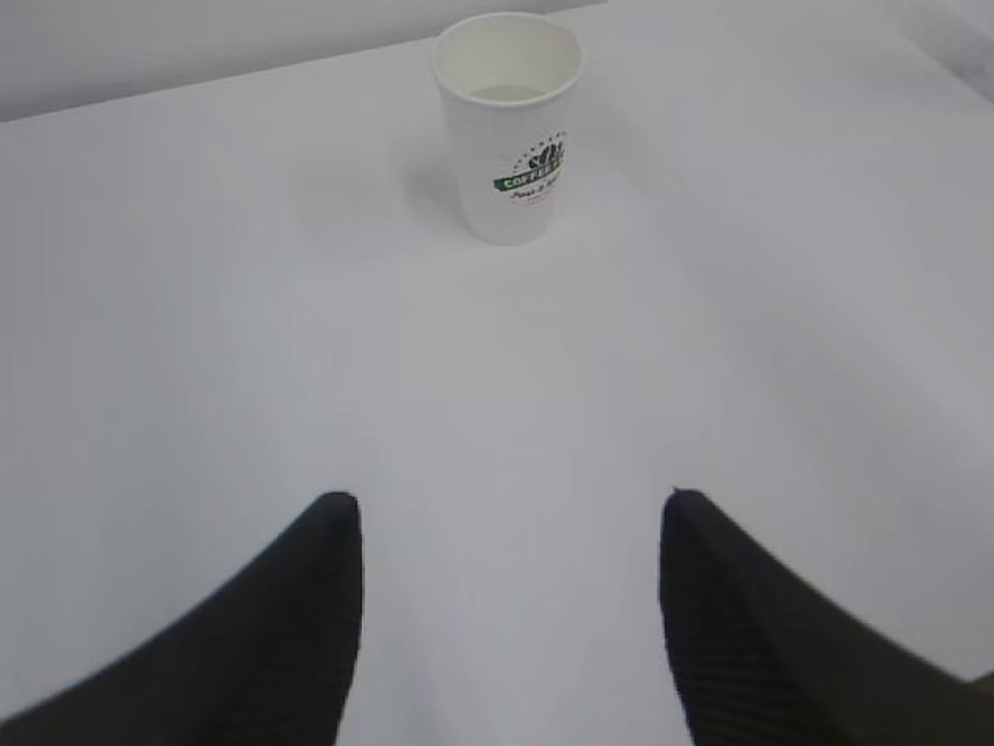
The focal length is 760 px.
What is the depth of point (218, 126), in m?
0.56
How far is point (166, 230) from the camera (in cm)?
49.6
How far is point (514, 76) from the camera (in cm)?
46.8
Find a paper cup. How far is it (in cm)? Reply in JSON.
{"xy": [508, 123], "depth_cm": 40.3}
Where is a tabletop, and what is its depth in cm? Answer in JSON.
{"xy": [188, 310], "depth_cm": 45.5}
